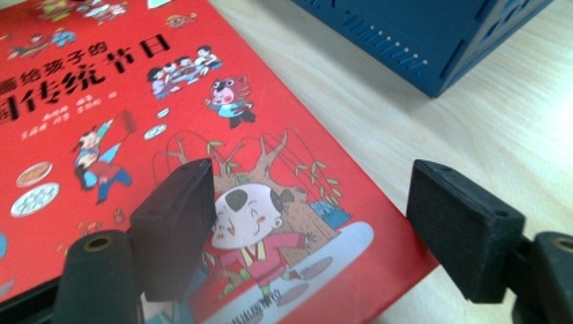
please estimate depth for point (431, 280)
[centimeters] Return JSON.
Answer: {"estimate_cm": 12.6}
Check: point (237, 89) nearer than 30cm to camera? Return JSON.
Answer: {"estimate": true}
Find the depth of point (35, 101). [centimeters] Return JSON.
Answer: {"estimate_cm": 14.2}
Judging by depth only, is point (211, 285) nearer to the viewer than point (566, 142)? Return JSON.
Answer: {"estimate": true}
